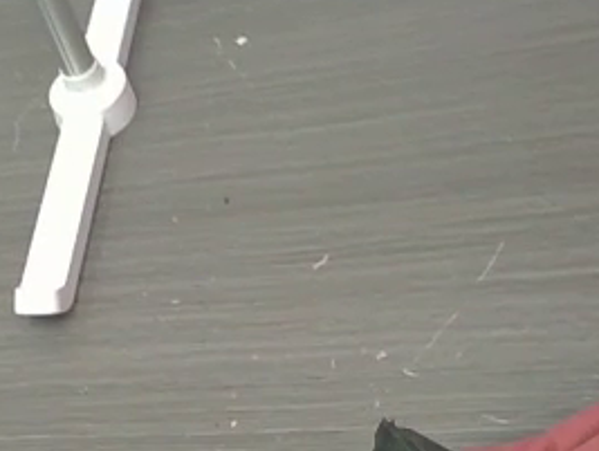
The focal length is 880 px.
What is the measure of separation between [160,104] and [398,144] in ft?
0.565

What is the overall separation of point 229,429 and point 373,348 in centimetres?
8.9

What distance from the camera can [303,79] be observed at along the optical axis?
2.049ft

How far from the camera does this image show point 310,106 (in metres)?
0.607

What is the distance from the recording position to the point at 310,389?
476 millimetres

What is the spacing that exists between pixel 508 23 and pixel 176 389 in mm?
326

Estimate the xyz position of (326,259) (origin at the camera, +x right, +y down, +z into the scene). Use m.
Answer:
(0.014, 0.020, 0.528)

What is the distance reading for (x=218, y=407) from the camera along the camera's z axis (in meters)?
0.477

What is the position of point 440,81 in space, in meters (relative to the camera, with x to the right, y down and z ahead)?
(0.086, -0.089, 0.602)

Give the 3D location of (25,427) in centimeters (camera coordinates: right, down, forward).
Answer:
(-15.7, 11.6, 48.5)

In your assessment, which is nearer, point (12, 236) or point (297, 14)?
point (12, 236)

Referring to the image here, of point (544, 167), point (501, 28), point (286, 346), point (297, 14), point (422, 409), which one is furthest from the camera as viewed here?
point (297, 14)

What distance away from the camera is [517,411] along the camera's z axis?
0.453 m

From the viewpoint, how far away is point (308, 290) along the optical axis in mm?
516

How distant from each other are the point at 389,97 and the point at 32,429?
30.9 cm

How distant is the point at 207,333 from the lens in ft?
1.666

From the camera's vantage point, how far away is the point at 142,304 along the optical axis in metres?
0.528

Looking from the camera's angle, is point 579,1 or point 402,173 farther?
point 579,1

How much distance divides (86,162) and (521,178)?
26.7 cm

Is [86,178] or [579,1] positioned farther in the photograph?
[579,1]

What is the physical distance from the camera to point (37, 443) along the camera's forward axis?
0.477 m

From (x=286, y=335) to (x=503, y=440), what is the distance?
0.416 feet

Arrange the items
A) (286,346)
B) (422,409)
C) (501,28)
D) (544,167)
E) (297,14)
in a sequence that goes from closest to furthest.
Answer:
1. (422,409)
2. (286,346)
3. (544,167)
4. (501,28)
5. (297,14)
